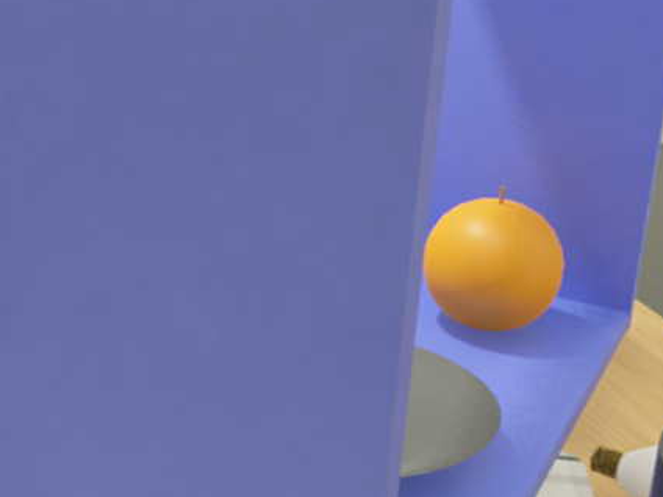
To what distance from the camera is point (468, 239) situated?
2.430 feet

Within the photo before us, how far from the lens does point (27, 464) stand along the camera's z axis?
1.389 feet

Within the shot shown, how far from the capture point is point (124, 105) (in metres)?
0.373

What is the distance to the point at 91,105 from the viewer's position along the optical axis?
1.237 ft

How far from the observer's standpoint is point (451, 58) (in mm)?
817

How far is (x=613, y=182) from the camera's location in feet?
2.628

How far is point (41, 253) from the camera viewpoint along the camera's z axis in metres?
0.398

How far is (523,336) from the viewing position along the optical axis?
30.40 inches

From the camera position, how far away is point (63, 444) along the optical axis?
1.363 feet
